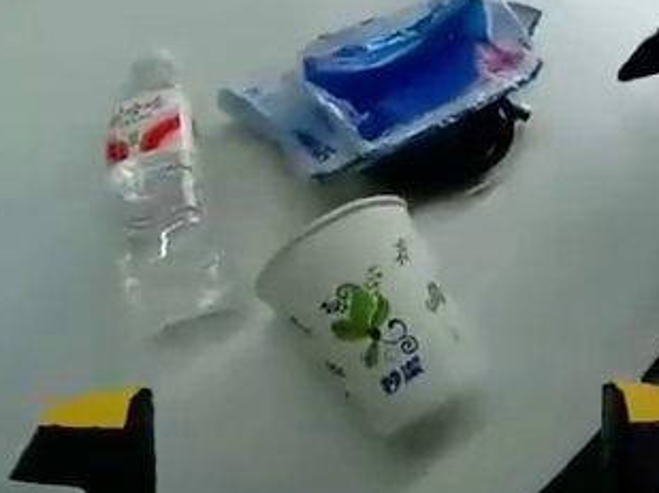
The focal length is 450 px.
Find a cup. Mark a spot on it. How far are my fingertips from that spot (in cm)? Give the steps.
Where the fingertips would meet: at (370, 367), depth ≈ 12.4 cm
Cup: at (355, 284), depth ≈ 15.8 cm
Forward = object depth − fingertip depth = 15.8 − 12.4 = 3.4 cm
Right of the fingertips ≈ -0.6 cm
Down from the fingertips ≈ -1.8 cm
Total distance = √(forward² + right² + down²) = √(3.4² + (-0.6)² + (-1.8)²) = 3.9 cm
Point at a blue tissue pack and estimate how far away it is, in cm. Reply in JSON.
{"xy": [384, 82], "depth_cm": 24.3}
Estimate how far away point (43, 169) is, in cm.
24.9
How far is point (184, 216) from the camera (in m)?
0.19
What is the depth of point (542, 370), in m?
0.20
